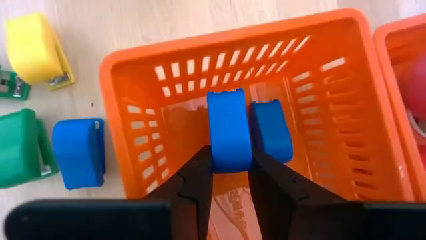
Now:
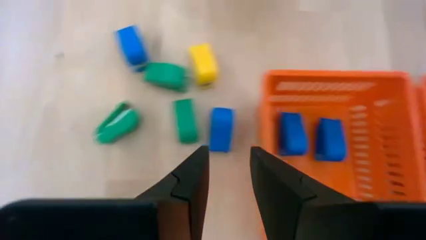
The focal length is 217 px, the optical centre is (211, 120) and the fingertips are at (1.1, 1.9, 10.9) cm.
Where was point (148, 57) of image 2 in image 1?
out of view
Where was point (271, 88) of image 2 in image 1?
[127, 82]
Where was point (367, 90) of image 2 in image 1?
[308, 47]
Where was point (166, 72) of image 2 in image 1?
out of view
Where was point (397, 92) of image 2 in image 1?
[351, 41]
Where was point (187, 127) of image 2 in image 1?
[11, 162]
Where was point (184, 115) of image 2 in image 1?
[6, 141]
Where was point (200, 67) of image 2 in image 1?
[10, 58]
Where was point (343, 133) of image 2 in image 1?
[284, 118]
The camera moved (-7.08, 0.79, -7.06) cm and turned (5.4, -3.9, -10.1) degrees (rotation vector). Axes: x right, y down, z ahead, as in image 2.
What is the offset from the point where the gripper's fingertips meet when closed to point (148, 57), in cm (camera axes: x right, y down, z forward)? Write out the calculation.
In image 1: out of view, so can't triangulate
Depth by eye ≈ 19.0 cm
Right of the camera = (x − centre x) × depth ÷ focal length = (148 − 211) × 19.0 ÷ 217 = -5.5 cm
Down from the camera = (y − centre y) × depth ÷ focal length = (57 − 120) × 19.0 ÷ 217 = -5.5 cm
Offset = (right, down, depth) − fingertips = (-5.5, -5.5, 19.0) − (1.1, 1.9, 10.9) = (-6.6, -7.4, 8.1) cm
If I closed now, would that point be between the fingertips? no
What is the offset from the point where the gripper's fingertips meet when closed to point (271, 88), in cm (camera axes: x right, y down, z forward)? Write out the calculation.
In image 1: (127, 82)
Lens distortion: small
With the camera's turn undone = (127, 82) rotated by (-5.4, 3.9, 10.1) degrees = (150, 91)
Parallax in x = 150 − 271 = -121 px
Pixels from centre = 150 − 211 = -61 px
Depth = (focal length × move right − pixels from centre × move ahead) ÷ parallax = (217 × (-7.08) − (-61) × (-7.06)) ÷ (-121) = (-1536.36 − 430.66) ÷ (-121) = -1967.02 ÷ (-121) = 16.3 cm
Right of the camera = (x − centre x) × depth ÷ focal length = (271 − 211) × 16.3 ÷ 217 = 4.5 cm
Down from the camera = (y − centre y) × depth ÷ focal length = (88 − 120) × 16.3 ÷ 217 = -2.4 cm
Offset = (right, down, depth) − fingertips = (4.5, -2.4, 16.3) − (1.1, 1.9, 10.9) = (3.4, -4.3, 5.4) cm
If I closed now, would that point be between the fingertips? no
